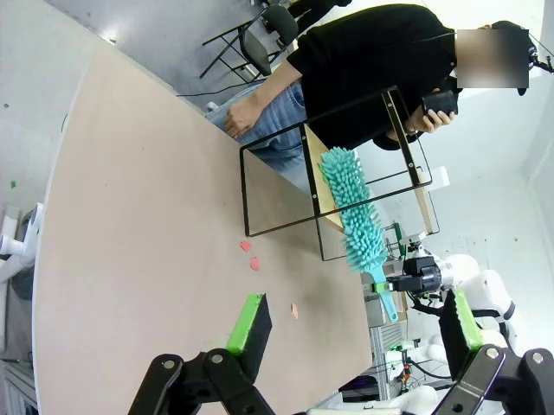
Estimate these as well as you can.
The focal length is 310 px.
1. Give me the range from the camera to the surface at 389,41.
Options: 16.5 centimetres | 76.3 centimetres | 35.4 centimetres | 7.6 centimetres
76.3 centimetres
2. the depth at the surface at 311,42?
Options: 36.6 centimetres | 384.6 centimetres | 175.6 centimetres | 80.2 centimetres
80.2 centimetres
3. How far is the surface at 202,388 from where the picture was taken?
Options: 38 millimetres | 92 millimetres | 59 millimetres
92 millimetres
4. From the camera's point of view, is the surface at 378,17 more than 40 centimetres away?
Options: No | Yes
Yes
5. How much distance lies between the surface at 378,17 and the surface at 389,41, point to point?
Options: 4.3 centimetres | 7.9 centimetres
7.9 centimetres
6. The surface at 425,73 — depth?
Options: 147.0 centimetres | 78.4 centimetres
78.4 centimetres
